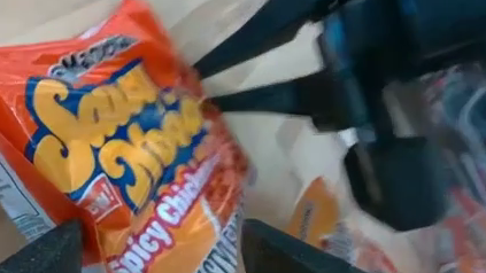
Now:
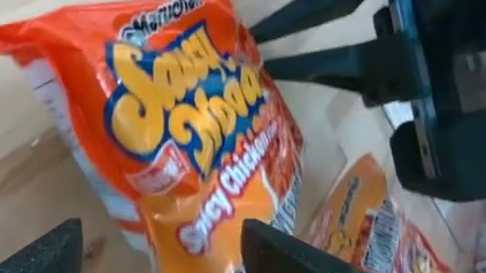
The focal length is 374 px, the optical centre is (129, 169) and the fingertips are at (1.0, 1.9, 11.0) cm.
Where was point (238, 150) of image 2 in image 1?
[179, 180]
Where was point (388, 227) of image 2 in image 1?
[343, 251]
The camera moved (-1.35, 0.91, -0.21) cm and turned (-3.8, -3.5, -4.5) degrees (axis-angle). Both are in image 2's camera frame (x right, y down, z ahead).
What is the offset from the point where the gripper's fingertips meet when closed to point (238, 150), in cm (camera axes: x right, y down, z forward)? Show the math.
In image 1: (179, 180)
Lens distortion: small
Without the rotation = (179, 180) rotated by (3.8, 3.5, 4.5) degrees = (202, 160)
Shift in x = 202 - 238 = -36 px
Pixels from centre = 202 - 129 = 73 px
Depth = (focal length * move right - pixels from centre * move ahead) / shift = (374 * (-1.35) - 73 * (-0.21)) / (-36) = (-504.9 - (-15.33)) / (-36) = -489.57 / (-36) = 13.6 cm
Right of the camera = (x - centre x) * depth / focal length = (238 - 129) * 13.6 / 374 = 4.0 cm
Down from the camera = (y - centre y) * depth / focal length = (150 - 169) * 13.6 / 374 = -0.7 cm
From the fingertips = (right, down, depth) - fingertips = (4.0, -0.7, 13.6) - (1.0, 1.9, 11.0) = (3.0, -2.6, 2.6) cm
If I closed now, would that point be between the fingertips? no
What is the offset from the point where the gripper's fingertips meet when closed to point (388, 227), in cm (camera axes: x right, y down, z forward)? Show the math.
In image 1: (343, 251)
Lens distortion: small, but the parallax is too slight for a reliable depth
Depth by eye ≈ 19.7 cm
Right of the camera ≈ 13.9 cm
Down from the camera ≈ 3.1 cm
From the fingertips = (right, down, depth) - fingertips = (13.9, 3.1, 19.7) - (1.0, 1.9, 11.0) = (12.9, 1.2, 8.7) cm
If I closed now, would that point be between the fingertips? no
